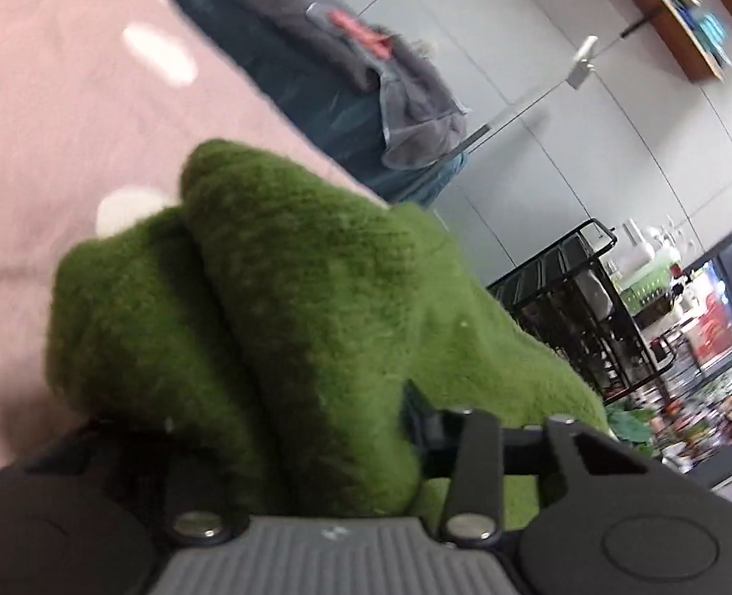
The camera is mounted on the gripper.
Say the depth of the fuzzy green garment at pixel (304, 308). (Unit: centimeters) Roughly 8 cm.
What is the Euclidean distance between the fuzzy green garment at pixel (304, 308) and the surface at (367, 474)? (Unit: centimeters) approx 3 cm
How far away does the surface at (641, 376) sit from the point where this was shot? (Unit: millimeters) The surface at (641, 376) sits about 1001 mm away.
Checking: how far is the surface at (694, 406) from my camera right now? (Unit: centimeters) Maybe 361 cm.
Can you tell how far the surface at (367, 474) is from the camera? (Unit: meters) I'd estimate 0.08 m.
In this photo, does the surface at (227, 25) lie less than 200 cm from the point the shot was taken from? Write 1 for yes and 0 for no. 1
